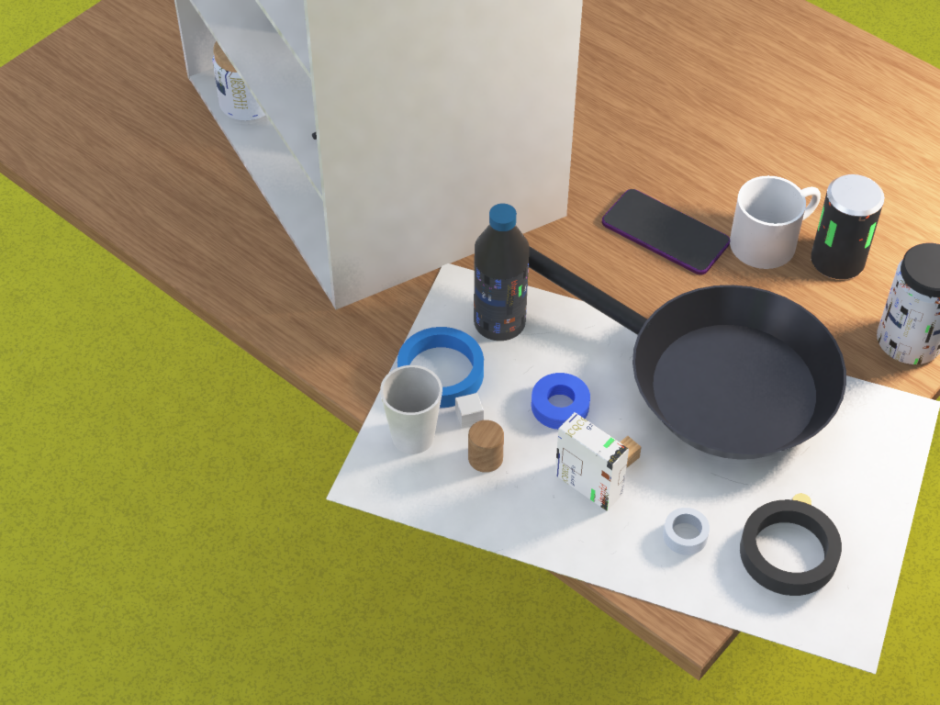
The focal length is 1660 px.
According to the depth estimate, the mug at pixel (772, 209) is two hundred five centimetres from the camera.
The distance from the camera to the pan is one hundred ninety-two centimetres.
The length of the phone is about fifteen centimetres.
